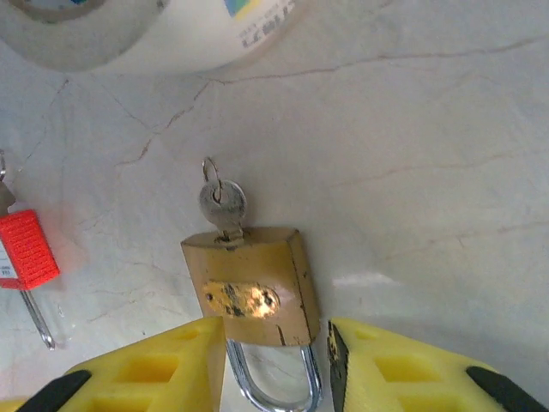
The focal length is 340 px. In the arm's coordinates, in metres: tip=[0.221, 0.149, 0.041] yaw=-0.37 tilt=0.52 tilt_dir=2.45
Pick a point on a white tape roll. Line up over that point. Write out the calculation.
White tape roll: pixel (128, 26)
Going straight down, the gripper lands at: (307, 296)
Offset right in the picture ≈ -0.022 m
Offset up in the picture ≈ 0.076 m
Picture right, in the arm's axes = (cos(yaw), sin(yaw)) = (cos(-0.37), sin(-0.37)) = (0.932, -0.362)
Picture up, in the arm's axes = (-sin(yaw), cos(yaw)) = (0.362, 0.932)
Move = offset right × picture right + offset up × picture up = -0.022 × (0.932, -0.362) + 0.076 × (0.362, 0.932) = (0.007, 0.079) m
Target = tip + move = (0.221, 0.149) + (0.007, 0.079) = (0.228, 0.228) m
Distance to move = √(0.007² + 0.079²) = 0.079 m
Already lined up (within 0.02 m)? 0.079 ≥ 0.02, so no
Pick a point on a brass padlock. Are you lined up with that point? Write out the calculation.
Brass padlock: pixel (254, 288)
Going straight down, the gripper lands at: (307, 296)
Offset right in the picture ≈ -0.017 m
Offset up in the picture ≈ 0.001 m
Picture right, in the arm's axes = (cos(yaw), sin(yaw)) = (cos(-0.37), sin(-0.37)) = (0.932, -0.362)
Picture up, in the arm's axes = (-sin(yaw), cos(yaw)) = (0.362, 0.932)
Move = offset right × picture right + offset up × picture up = -0.017 × (0.932, -0.362) + 0.001 × (0.362, 0.932) = (-0.015, 0.007) m
Target = tip + move = (0.221, 0.149) + (-0.015, 0.007) = (0.206, 0.156) m
Distance to move = √((-0.015)² + 0.007²) = 0.017 m
Lined up (within 0.02 m)? 0.017 < 0.02, so yes
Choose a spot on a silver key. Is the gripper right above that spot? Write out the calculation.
Silver key: pixel (223, 205)
Going straight down, the gripper lands at: (307, 296)
Offset right in the picture ≈ -0.033 m
Offset up in the picture ≈ 0.027 m
Picture right, in the arm's axes = (cos(yaw), sin(yaw)) = (cos(-0.37), sin(-0.37)) = (0.932, -0.362)
Picture up, in the arm's axes = (-sin(yaw), cos(yaw)) = (0.362, 0.932)
Move = offset right × picture right + offset up × picture up = -0.033 × (0.932, -0.362) + 0.027 × (0.362, 0.932) = (-0.021, 0.037) m
Target = tip + move = (0.221, 0.149) + (-0.021, 0.037) = (0.200, 0.186) m
Distance to move = √((-0.021)² + 0.037²) = 0.043 m
Lined up (within 0.02 m)? 0.043 ≥ 0.02, so no
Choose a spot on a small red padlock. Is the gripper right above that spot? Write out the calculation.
Small red padlock: pixel (26, 249)
Going straight down, the gripper lands at: (307, 296)
Offset right in the picture ≈ -0.178 m
Offset up in the picture ≈ -0.019 m, after correcting for the viewing angle (in raw pixels, the point is above the landing spot)
Picture right, in the arm's axes = (cos(yaw), sin(yaw)) = (cos(-0.37), sin(-0.37)) = (0.932, -0.362)
Picture up, in the arm's axes = (-sin(yaw), cos(yaw)) = (0.362, 0.932)
Move = offset right × picture right + offset up × picture up = -0.178 × (0.932, -0.362) + (-0.019) × (0.362, 0.932) = (-0.173, 0.047) m
Target = tip + move = (0.221, 0.149) + (-0.173, 0.047) = (0.048, 0.196) m
Distance to move = √((-0.173)² + 0.047²) = 0.179 m
Lined up (within 0.02 m)? 0.179 ≥ 0.02, so no
